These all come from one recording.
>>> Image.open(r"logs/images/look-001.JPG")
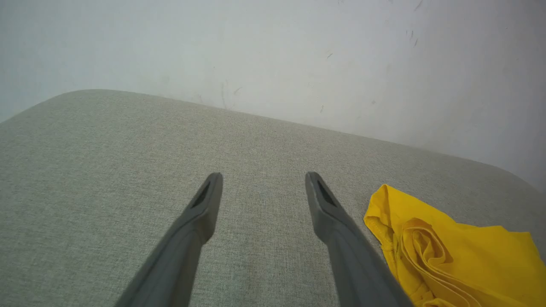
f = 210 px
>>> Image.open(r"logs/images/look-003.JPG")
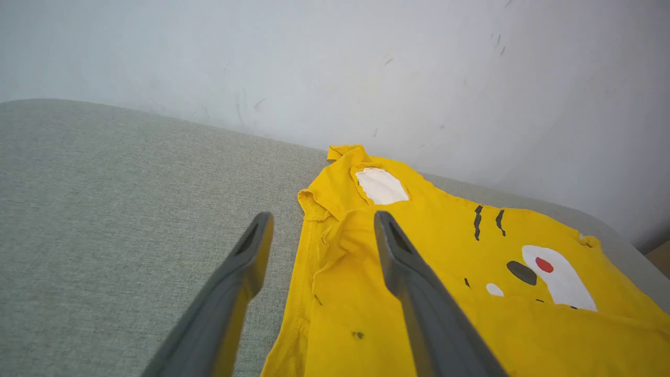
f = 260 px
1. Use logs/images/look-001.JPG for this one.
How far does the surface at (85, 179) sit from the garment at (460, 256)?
roughly 0.398 m
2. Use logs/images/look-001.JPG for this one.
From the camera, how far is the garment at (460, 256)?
Its depth is about 0.207 m.
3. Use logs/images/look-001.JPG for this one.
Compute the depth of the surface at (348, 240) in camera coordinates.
Roughly 0.065 m from the viewpoint.
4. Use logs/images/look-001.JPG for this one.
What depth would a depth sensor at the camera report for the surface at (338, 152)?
Its depth is about 0.344 m.
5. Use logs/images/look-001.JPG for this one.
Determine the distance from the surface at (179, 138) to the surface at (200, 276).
Approximately 0.195 m.
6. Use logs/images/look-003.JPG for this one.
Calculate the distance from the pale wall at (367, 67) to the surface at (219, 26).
Straight line: 0.244 m.
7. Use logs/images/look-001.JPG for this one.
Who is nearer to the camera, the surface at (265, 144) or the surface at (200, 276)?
The surface at (200, 276).
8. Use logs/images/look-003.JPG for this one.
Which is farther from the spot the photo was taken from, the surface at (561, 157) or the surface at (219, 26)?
That's the surface at (561, 157).
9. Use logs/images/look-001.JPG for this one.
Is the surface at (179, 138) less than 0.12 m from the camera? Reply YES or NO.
NO
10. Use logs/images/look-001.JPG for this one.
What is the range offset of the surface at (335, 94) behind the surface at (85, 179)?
Roughly 0.328 m farther from the camera.
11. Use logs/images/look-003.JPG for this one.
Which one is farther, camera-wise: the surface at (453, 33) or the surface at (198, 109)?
I think the surface at (198, 109).
